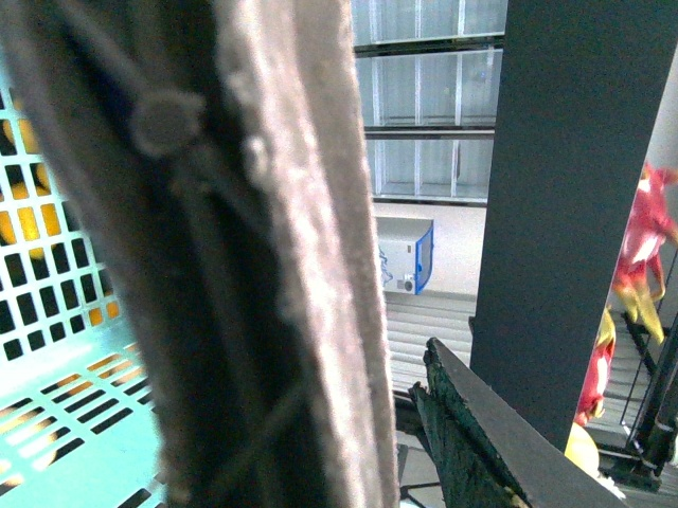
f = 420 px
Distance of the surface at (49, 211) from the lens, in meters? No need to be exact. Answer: 0.27 m
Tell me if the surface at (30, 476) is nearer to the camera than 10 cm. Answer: no
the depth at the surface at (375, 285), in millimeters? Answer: 82 mm
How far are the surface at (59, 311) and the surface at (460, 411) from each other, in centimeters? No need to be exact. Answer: 29 cm
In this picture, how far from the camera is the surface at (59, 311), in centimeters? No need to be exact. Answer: 28 cm
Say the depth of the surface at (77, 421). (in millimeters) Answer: 251 mm
